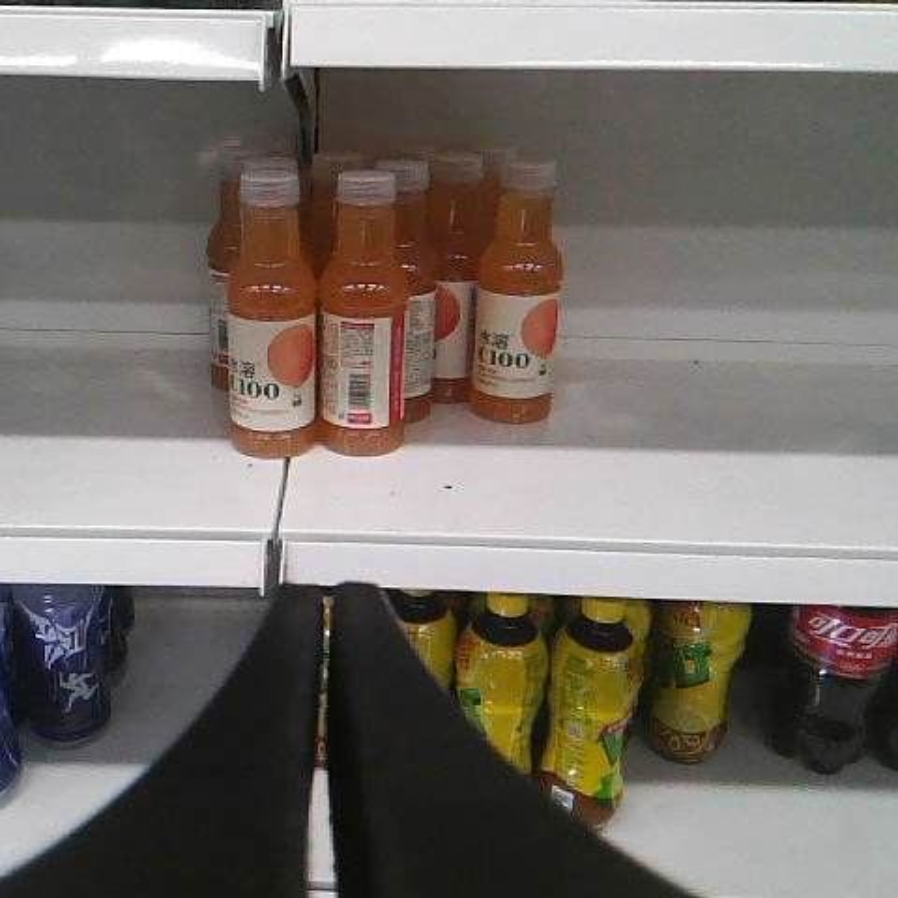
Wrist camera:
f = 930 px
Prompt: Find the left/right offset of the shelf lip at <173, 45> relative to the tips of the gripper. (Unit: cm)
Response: left: 6.9

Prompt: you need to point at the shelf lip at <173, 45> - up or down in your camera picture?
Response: up

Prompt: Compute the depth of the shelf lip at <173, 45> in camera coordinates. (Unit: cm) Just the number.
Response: 45.0

